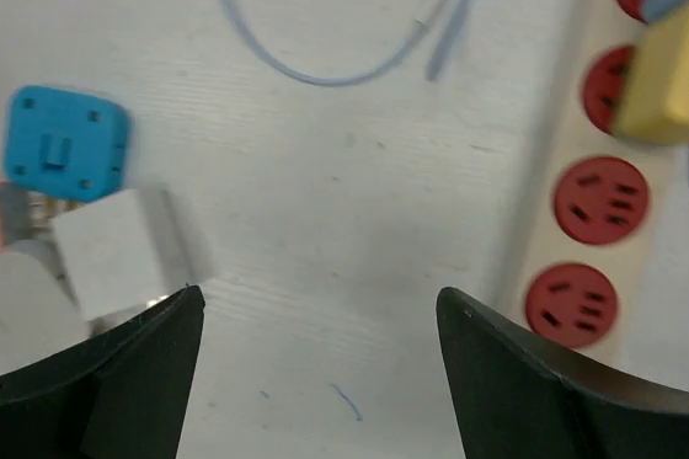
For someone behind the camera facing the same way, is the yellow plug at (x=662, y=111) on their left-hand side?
no

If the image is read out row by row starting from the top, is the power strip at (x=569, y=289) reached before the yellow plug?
no

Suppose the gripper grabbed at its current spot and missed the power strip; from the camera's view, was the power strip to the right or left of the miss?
right

